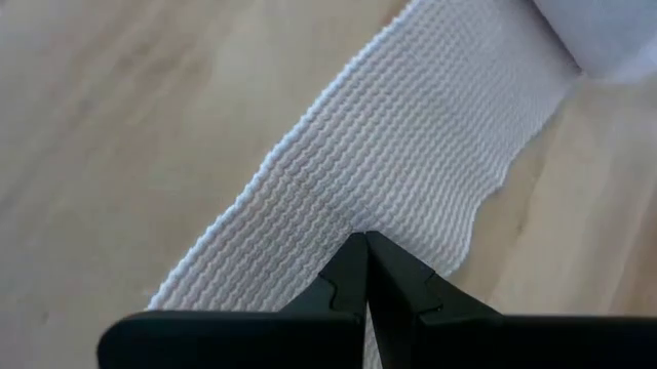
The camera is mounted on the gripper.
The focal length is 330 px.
How far does the camera sit from point column 151, row 109?
[A] 1.4 centimeters [B] 8.6 centimeters [C] 2.6 centimeters [D] 4.7 centimeters
B
how far apart the strip located at column 361, row 185 and the roll located at column 606, row 30
[A] 11.7 centimeters [B] 22.1 centimeters [C] 41.8 centimeters
A
Taking depth into account, what's the distance between point column 151, row 109 and point column 14, row 205?
[A] 7.7 centimeters [B] 3.7 centimeters
B
Would you say point column 140, row 297 is behind the strip located at column 361, row 185, depth-wise, from the camera's view?
[A] Yes [B] No
B
Where along the depth axis is the roll located at column 606, row 30, counting from the camera?
[A] 26.2 centimeters [B] 12.9 centimeters
B
